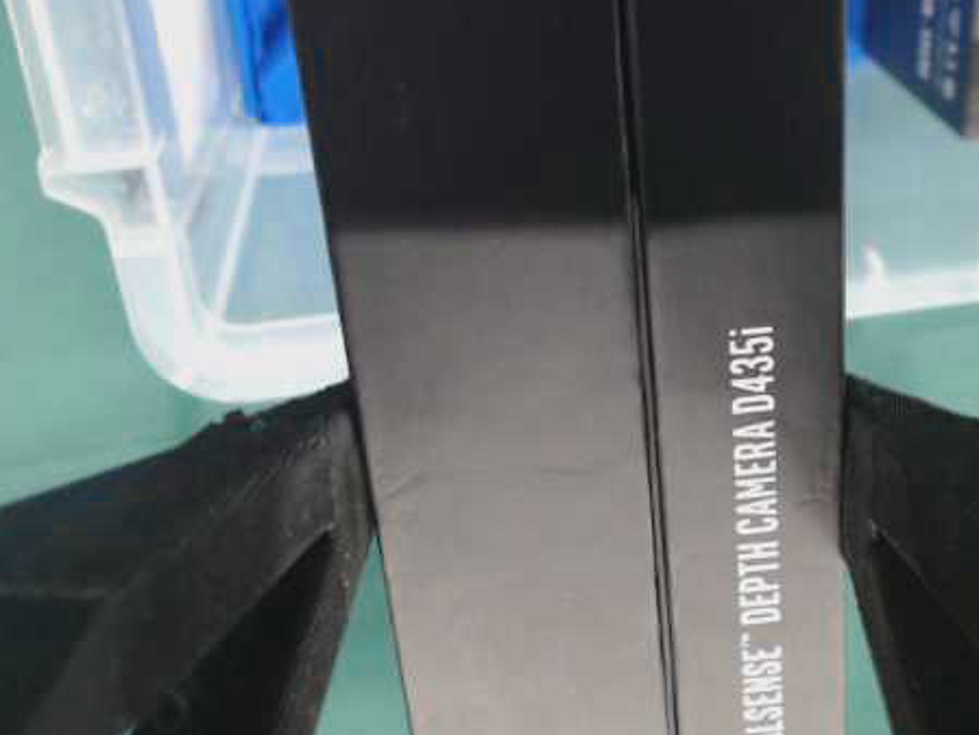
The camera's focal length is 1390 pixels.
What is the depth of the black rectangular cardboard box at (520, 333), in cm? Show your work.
True size ≈ 5.2 cm
Opposite edges: (345, 333), (840, 333)
Size in pixels = 840 − 345 = 495 px
Distance from the camera = focal length × true size ÷ size in pixels = 1390 × 5.2 ÷ 495 = 14.6 cm
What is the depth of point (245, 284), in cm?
34.2
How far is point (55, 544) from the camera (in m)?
0.10
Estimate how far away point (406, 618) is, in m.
0.16
